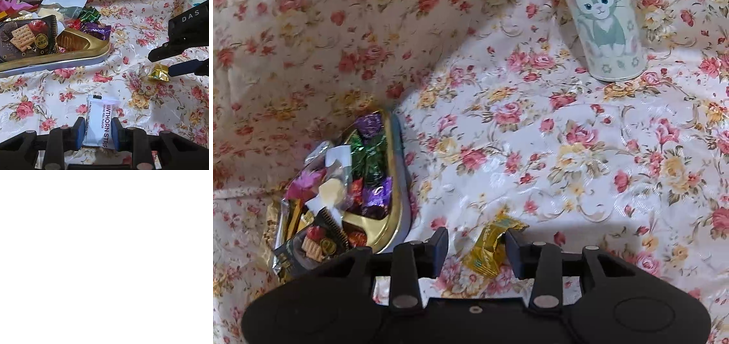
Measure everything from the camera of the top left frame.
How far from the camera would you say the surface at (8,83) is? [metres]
0.172
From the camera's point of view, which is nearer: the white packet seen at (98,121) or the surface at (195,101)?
white packet seen at (98,121)
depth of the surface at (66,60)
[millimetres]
194
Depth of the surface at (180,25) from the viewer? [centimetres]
13.2
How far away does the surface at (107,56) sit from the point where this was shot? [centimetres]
22.6
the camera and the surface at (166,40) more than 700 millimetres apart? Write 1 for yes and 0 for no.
0
